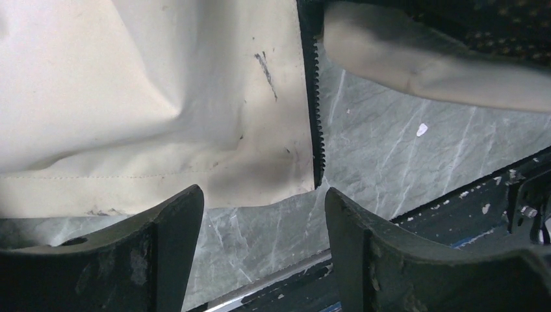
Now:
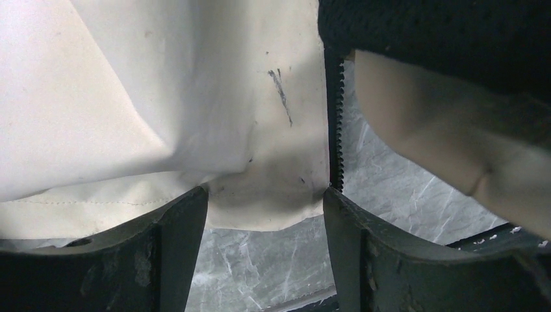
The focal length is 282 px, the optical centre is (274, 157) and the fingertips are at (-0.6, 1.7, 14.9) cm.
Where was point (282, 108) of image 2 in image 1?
[267, 86]
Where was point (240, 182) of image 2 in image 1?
[232, 158]
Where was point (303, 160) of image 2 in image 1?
[288, 132]
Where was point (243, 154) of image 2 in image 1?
[235, 131]
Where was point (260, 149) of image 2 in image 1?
[249, 127]
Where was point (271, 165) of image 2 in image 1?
[260, 141]
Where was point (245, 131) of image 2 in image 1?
[237, 108]
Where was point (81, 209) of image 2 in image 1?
[82, 185]
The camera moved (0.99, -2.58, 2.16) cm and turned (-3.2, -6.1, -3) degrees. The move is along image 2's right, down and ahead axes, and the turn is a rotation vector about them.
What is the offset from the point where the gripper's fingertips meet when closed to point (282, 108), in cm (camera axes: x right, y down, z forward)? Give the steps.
Match in image 1: (267, 86)
Lens distortion: small
Corrected for the turn = (267, 86) rotated by (3.2, 6.1, 3) degrees = (301, 69)
Shift in y = 69 − 108 = -39 px
Pixels from centre = 69 − 157 = -88 px
Depth = (focal length × move down − pixels from centre × move ahead) ÷ shift = (282 × (-2.58) − (-88) × 2.16) ÷ (-39) = (-727.56 − (-190.08)) ÷ (-39) = -537.48 ÷ (-39) = 13.8 cm
Right of the camera = (x − centre x) × depth ÷ focal length = (282 − 274) × 13.8 ÷ 282 = 0.4 cm
Down from the camera = (y − centre y) × depth ÷ focal length = (108 − 157) × 13.8 ÷ 282 = -2.4 cm
Offset = (right, down, depth) − fingertips = (0.4, -2.4, 13.8) − (-0.6, 1.7, 14.9) = (1.0, -4.1, -1.1) cm
Would closing now pinch that exact spot? no
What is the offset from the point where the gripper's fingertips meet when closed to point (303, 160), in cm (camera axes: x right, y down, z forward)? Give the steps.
Match in image 1: (288, 132)
Lens distortion: small
Corrected for the turn = (288, 132) rotated by (3.2, 6.1, 3) degrees = (320, 117)
Shift in y = 117 − 160 = -43 px
Pixels from centre = 117 − 157 = -40 px
Depth = (focal length × move down − pixels from centre × move ahead) ÷ shift = (282 × (-2.58) − (-40) × 2.16) ÷ (-43) = (-727.56 − (-86.4)) ÷ (-43) = -641.16 ÷ (-43) = 14.9 cm
Right of the camera = (x − centre x) × depth ÷ focal length = (303 − 274) × 14.9 ÷ 282 = 1.5 cm
Down from the camera = (y − centre y) × depth ÷ focal length = (160 − 157) × 14.9 ÷ 282 = 0.2 cm
Offset = (right, down, depth) − fingertips = (1.5, 0.2, 14.9) − (-0.6, 1.7, 14.9) = (2.1, -1.5, 0.0) cm
Would closing now pinch that exact spot? maybe
